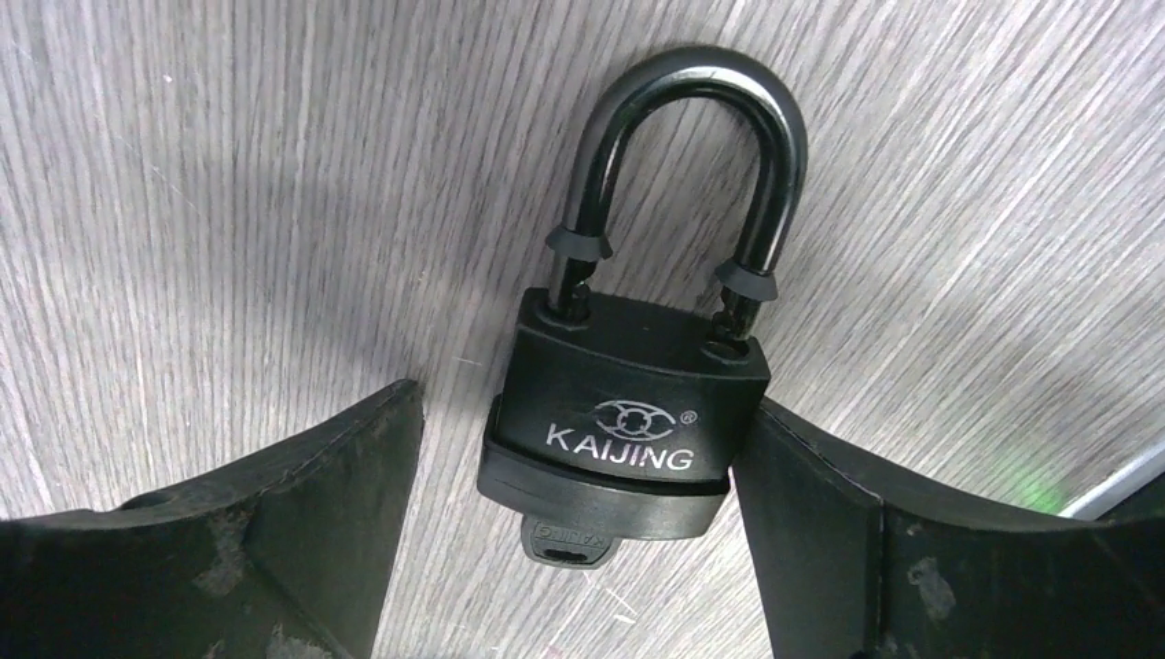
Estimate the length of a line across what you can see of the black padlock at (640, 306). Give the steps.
Actual span ~ 4.6 cm
Endpoints: (551, 281), (755, 340)
Span in pixels = sqrt((755 - 551)**2 + (340 - 281)**2) = 212 px
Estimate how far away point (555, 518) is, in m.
0.130
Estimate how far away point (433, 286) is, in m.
0.132
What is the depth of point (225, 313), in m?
0.138
